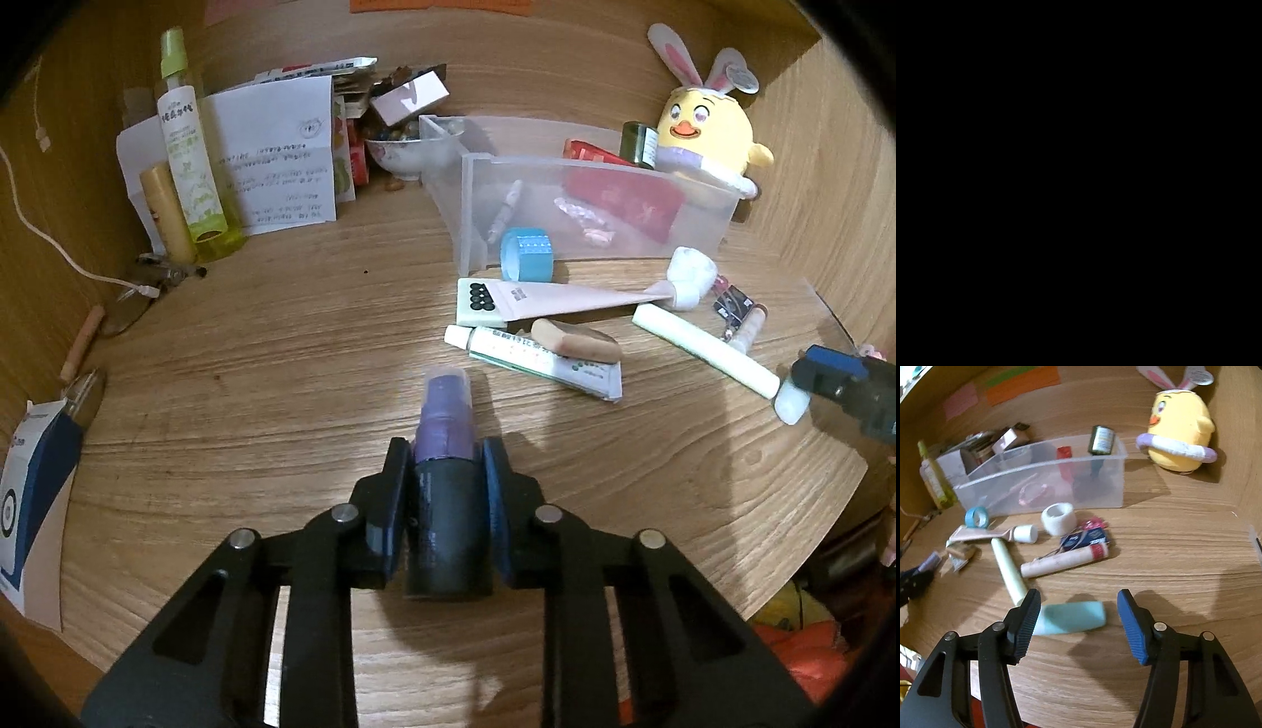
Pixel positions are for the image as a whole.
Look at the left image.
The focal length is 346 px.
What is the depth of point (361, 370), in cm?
16.2
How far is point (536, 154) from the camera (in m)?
0.30
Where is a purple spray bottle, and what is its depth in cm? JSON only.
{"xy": [444, 481], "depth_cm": 9.3}
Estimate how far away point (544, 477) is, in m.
0.12
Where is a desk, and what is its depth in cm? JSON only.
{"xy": [279, 347], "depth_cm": 17.2}
